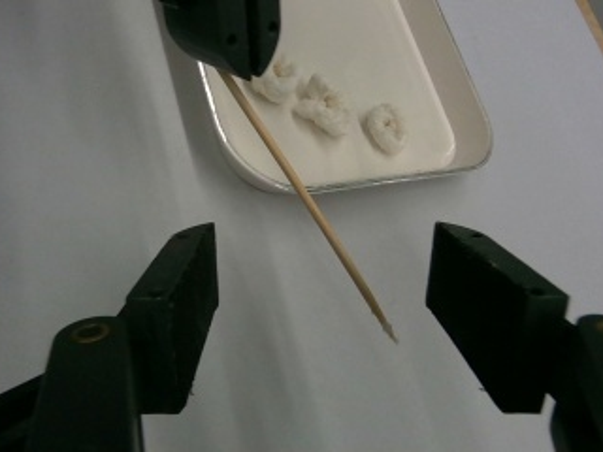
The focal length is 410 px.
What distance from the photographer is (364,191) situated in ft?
0.613

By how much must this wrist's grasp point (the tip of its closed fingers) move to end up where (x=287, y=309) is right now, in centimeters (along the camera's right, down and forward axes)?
(-1.0, 2.4, 3.8)

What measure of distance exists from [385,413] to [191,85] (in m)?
0.148

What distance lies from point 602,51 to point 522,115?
0.600 ft

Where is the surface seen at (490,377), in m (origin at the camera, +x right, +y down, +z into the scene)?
(0.034, 0.027, 0.075)

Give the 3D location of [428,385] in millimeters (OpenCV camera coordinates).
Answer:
(52, 65, 169)

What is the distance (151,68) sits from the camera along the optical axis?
155 millimetres

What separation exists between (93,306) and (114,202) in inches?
1.35

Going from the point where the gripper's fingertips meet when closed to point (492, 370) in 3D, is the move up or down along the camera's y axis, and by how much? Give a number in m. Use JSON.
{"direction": "down", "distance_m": 0.019}

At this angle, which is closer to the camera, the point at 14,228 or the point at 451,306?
the point at 451,306

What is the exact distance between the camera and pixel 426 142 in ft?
0.701

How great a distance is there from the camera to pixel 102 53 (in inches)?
5.83

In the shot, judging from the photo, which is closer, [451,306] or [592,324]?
[592,324]

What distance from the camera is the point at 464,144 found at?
0.220m

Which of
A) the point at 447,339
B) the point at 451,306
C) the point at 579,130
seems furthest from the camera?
the point at 579,130

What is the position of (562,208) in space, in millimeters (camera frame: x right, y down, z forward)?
(162, -11, 259)

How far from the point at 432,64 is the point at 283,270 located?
155 millimetres

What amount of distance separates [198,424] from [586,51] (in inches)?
16.41

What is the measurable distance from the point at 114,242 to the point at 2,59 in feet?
0.234

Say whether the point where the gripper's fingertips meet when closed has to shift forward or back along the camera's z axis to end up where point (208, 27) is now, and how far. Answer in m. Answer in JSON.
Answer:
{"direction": "back", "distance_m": 0.023}

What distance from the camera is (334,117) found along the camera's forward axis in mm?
174

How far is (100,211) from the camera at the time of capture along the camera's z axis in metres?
0.130

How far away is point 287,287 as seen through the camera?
0.153 meters

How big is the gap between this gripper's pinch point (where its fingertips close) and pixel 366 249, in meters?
0.068

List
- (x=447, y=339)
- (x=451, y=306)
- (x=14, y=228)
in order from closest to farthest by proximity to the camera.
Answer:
(x=451, y=306) < (x=14, y=228) < (x=447, y=339)

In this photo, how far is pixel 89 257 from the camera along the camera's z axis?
0.124 metres

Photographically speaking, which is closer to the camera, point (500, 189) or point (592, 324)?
point (592, 324)
